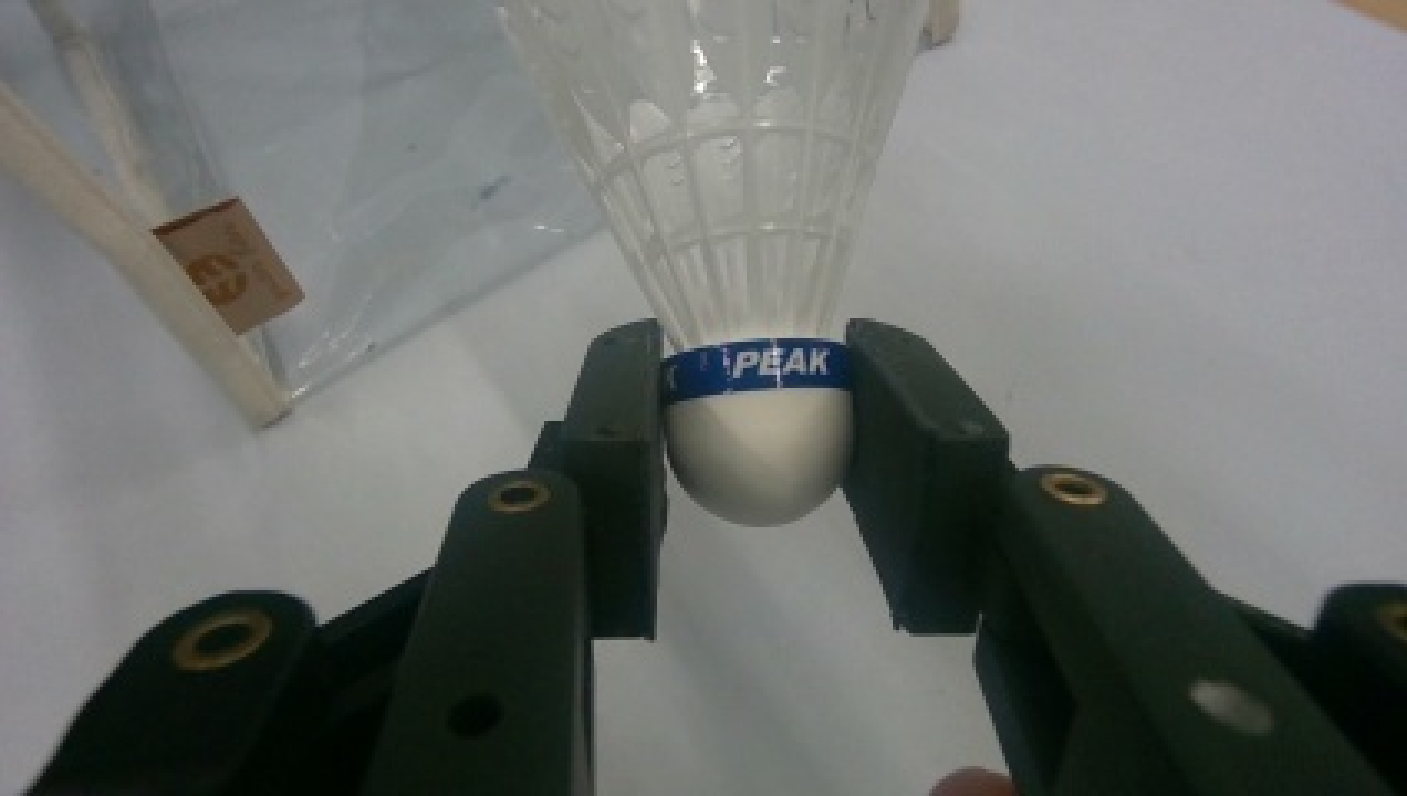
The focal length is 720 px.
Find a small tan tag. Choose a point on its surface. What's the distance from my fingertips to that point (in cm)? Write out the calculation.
Where the fingertips would meet: at (759, 439), depth ≈ 11.2 cm
Small tan tag: at (230, 263), depth ≈ 15.6 cm
Ahead = object depth − fingertip depth = 15.6 − 11.2 = 4.4 cm
Right of the fingertips ≈ -11.1 cm
Down from the fingertips ≈ -3.6 cm
Distance = √(ahead² + right² + down²) = √(4.4² + (-11.1)² + (-3.6)²) = 12.5 cm
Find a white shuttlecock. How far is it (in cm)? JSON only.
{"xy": [754, 250], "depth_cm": 9.8}
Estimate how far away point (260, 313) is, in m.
0.168
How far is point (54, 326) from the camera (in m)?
0.206
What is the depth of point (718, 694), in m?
0.149
